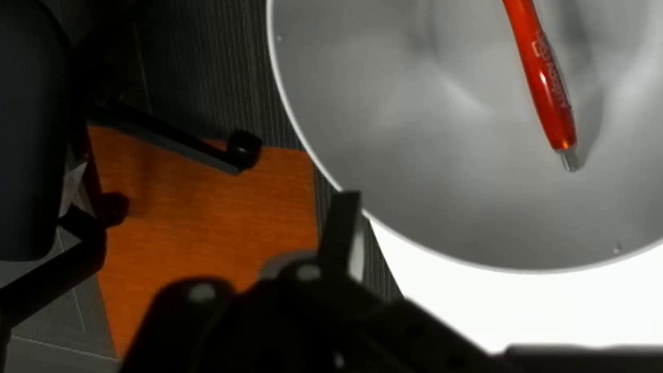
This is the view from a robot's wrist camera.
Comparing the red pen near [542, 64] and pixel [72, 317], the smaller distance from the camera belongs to the red pen near [542, 64].
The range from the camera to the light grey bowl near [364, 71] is 24.9cm.
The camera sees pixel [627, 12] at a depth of 22.8cm.
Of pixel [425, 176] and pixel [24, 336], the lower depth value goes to pixel [425, 176].
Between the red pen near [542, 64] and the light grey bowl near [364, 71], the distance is 7.3cm.
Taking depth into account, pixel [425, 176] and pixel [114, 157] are 118.3cm apart.
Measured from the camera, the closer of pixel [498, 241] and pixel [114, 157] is pixel [498, 241].
